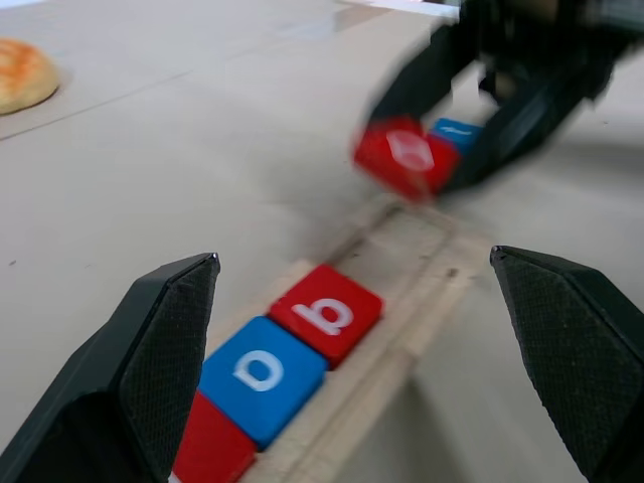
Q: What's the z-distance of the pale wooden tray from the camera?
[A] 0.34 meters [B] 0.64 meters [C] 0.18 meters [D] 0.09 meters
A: C
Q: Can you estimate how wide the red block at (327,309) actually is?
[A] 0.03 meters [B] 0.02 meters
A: A
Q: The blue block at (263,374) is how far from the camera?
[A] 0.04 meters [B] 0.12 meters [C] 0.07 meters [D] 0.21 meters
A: B
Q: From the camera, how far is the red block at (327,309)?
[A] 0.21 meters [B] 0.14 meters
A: B
